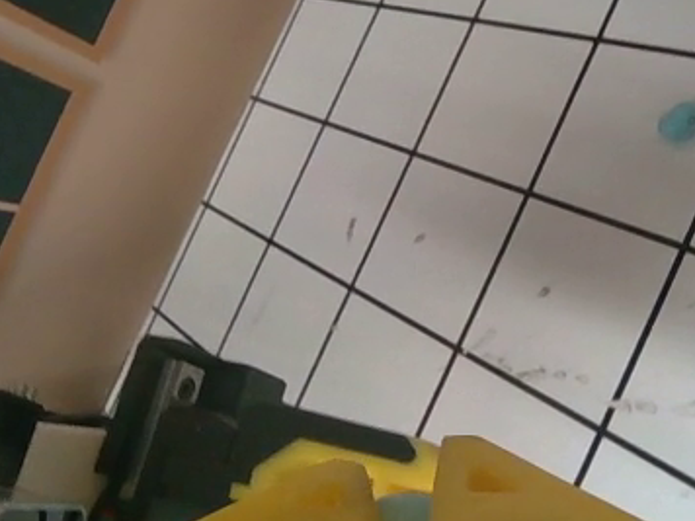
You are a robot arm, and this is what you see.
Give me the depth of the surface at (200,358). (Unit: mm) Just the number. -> 197
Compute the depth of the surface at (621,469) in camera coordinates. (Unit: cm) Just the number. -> 37.0
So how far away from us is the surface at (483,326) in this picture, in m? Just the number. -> 0.444
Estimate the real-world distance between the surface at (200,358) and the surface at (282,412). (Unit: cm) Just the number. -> 3.5
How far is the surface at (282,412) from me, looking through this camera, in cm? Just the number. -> 17.2
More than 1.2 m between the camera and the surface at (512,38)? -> no
